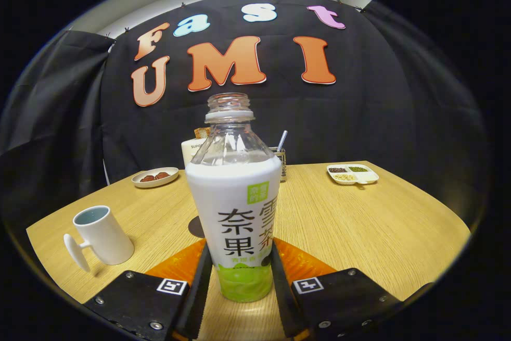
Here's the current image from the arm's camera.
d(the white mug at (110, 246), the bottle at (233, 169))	23.7 cm
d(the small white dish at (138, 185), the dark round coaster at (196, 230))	34.2 cm
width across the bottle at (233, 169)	4.8 cm
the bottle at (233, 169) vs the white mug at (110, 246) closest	the bottle
